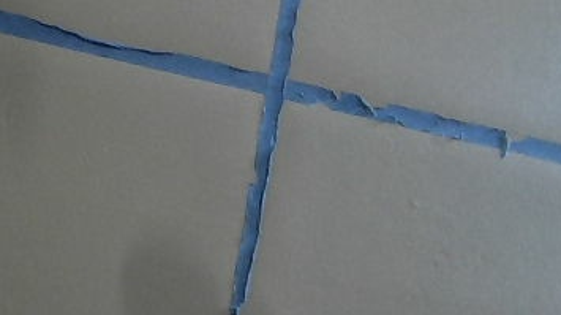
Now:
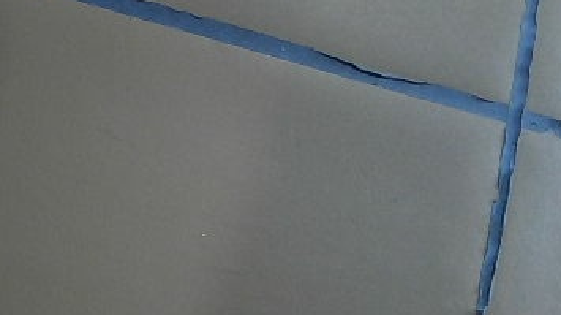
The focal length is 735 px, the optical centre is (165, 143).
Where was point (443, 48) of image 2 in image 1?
[188, 12]
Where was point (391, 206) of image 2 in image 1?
[126, 195]
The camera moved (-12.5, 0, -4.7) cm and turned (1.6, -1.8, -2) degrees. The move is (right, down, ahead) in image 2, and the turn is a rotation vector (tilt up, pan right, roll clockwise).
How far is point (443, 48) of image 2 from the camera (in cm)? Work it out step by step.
Match in image 1: (188, 12)
Lens distortion: small
Without the rotation = (188, 12) rotated by (-1.6, 1.8, 2) degrees = (215, 34)
Parallax in x = 215 − 443 = -228 px
Pixels from centre = 215 − 165 = 50 px
Depth = (focal length × move right − pixels from centre × move ahead) / parallax = (735 × (-12.5) − 50 × (-4.7)) / (-228) = (-9187.5 − (-235)) / (-228) = -8952.5 / (-228) = 39.3 cm
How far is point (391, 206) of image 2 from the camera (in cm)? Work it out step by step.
Match in image 1: (126, 195)
Lens distortion: small
Without the rotation = (126, 195) rotated by (-1.6, 1.8, 2) degrees = (147, 215)
Parallax in x = 147 − 391 = -244 px
Pixels from centre = 147 − 165 = -18 px
Depth = (focal length × move right − pixels from centre × move ahead) / parallax = (735 × (-12.5) − (-18) × (-4.7)) / (-244) = (-9187.5 − 84.6) / (-244) = -9272.1 / (-244) = 38.0 cm
